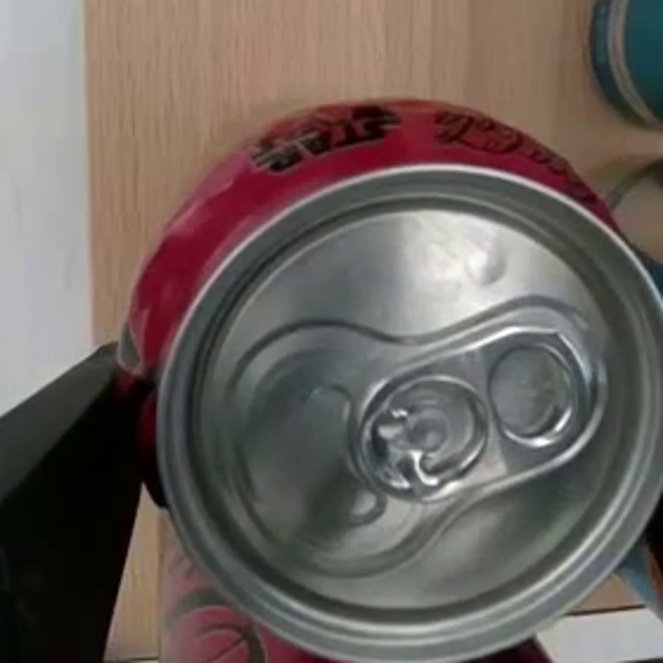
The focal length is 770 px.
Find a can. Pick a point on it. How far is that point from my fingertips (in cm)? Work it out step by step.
Where the fingertips would meet: pixel (377, 386), depth ≈ 10.9 cm
Can: pixel (398, 344), depth ≈ 8.1 cm
Ahead = object depth - fingertip depth = 8.1 - 10.9 = -2.8 cm
Right of the fingertips ≈ 0.0 cm
Down from the fingertips ≈ -0.9 cm
Total distance = √(ahead² + right² + down²) = √((-2.8)² + 0.0² + (-0.9)²) = 2.9 cm
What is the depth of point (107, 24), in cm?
19.0
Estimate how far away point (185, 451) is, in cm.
7.9
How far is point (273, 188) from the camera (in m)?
0.08
